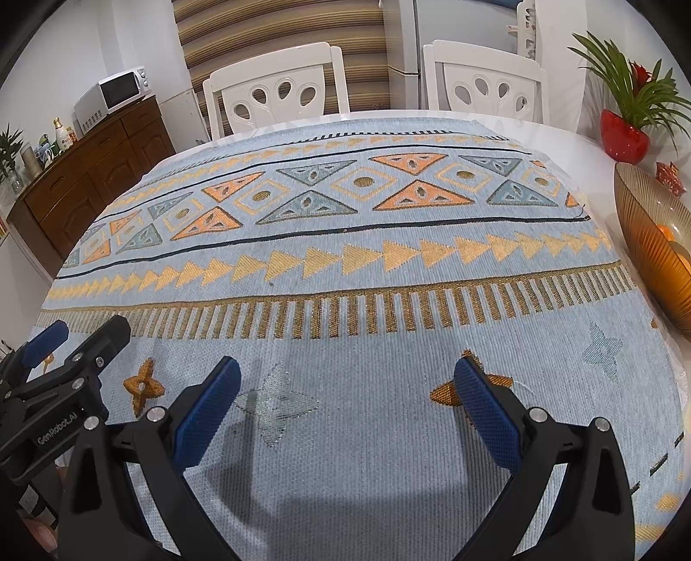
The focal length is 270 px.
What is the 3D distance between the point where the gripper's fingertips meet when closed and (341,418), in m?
0.03

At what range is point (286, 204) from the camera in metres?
0.23

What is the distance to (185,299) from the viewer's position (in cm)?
17.3

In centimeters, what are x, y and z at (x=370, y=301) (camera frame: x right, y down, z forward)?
(1.5, 1.0, 15.6)

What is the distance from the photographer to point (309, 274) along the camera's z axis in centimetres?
17.4

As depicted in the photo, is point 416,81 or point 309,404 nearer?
point 309,404

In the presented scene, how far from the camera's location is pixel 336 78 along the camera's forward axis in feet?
1.62

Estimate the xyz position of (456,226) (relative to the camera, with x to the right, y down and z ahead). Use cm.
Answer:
(8.4, -4.4, 18.7)

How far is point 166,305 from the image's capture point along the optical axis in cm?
17.1

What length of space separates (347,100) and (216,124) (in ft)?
1.13

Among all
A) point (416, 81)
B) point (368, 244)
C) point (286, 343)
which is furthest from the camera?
point (416, 81)

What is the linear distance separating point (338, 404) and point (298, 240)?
4.84 inches

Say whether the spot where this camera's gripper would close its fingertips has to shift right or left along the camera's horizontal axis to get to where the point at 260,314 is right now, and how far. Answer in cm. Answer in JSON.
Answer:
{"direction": "left", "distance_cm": 5.3}

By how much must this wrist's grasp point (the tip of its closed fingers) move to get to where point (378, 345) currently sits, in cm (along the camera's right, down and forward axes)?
(1.6, -0.5, 0.8)

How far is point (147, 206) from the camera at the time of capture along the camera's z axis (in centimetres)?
28.8

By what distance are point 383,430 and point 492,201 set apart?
0.20 meters

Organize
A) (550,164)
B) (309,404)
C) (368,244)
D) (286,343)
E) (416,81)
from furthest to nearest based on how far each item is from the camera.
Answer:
(416,81) → (550,164) → (368,244) → (286,343) → (309,404)

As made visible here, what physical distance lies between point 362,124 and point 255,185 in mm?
218

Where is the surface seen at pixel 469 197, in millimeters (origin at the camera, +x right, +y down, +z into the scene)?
(108, -77, 207)

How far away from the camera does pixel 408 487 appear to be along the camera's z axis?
0.295ft

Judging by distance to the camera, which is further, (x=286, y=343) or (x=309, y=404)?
(x=286, y=343)

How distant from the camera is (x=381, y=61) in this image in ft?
3.85

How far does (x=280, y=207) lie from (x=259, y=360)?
5.60 inches

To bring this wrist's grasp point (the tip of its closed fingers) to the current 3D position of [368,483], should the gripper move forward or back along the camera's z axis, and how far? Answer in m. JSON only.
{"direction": "back", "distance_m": 0.035}

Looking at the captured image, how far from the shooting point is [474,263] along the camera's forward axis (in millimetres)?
164

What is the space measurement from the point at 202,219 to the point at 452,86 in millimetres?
610

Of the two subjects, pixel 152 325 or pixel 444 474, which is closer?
pixel 444 474
